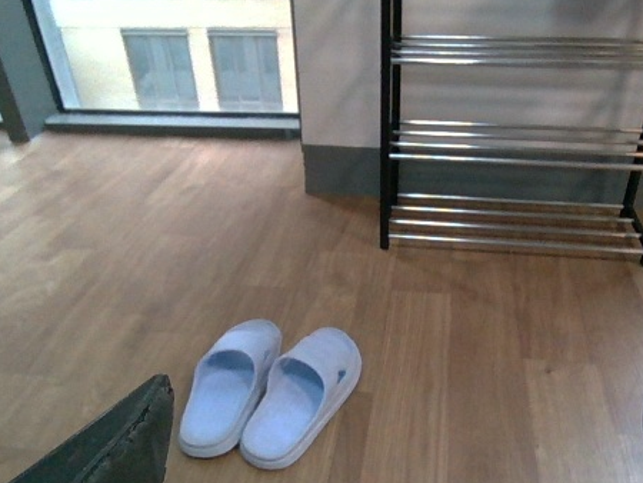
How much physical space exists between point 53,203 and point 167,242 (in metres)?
0.391

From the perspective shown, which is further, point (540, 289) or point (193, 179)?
point (193, 179)

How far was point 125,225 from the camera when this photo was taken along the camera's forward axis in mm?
1276

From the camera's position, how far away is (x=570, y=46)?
1.075 m

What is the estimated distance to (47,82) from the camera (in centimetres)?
187.2

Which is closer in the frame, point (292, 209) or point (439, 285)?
point (439, 285)

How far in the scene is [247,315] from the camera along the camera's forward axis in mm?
950

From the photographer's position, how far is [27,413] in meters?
0.795

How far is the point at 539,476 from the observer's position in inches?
25.67

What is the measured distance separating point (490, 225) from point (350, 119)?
0.381 metres

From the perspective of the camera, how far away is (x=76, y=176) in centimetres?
155.4

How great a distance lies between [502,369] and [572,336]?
0.144 meters

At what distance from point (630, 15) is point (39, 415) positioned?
1.190 metres

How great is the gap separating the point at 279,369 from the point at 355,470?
0.585ft

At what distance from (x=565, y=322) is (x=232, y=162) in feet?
3.325

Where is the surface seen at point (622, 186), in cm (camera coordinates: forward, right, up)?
(123.9, 67.8, 12.5)

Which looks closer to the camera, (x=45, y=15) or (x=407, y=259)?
(x=407, y=259)

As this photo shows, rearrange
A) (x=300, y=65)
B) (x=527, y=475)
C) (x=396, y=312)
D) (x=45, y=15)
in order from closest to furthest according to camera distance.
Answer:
(x=527, y=475) → (x=396, y=312) → (x=300, y=65) → (x=45, y=15)

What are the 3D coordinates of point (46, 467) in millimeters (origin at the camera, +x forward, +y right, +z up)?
(75, -36, -30)

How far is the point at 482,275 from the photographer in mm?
1022

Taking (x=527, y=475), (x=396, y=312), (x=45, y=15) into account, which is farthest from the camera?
(x=45, y=15)

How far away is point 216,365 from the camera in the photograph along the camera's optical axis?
802 millimetres

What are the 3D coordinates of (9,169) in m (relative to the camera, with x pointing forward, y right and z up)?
(1.619, -0.849, 0.195)
